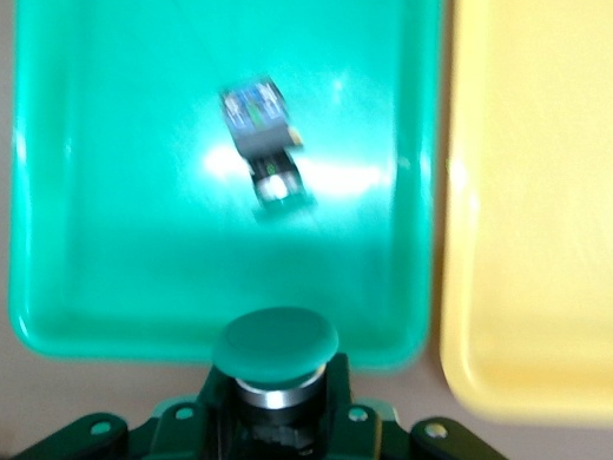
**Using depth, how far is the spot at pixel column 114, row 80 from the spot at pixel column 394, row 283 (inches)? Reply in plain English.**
It comes to 8.8 inches.

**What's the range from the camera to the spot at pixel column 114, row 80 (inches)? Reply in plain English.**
Roughly 11.5 inches.

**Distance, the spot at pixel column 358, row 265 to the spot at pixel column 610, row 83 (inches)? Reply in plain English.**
They're about 8.0 inches apart.

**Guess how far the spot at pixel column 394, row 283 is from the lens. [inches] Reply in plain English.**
It's roughly 11.6 inches from the lens.

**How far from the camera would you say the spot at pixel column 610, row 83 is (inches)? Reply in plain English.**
That's 11.3 inches.

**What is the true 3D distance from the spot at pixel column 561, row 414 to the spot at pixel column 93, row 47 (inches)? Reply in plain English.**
Estimated: 14.6 inches.

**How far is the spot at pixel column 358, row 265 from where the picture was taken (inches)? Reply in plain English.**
11.7 inches.

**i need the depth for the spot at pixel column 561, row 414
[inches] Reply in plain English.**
About 10.8 inches.

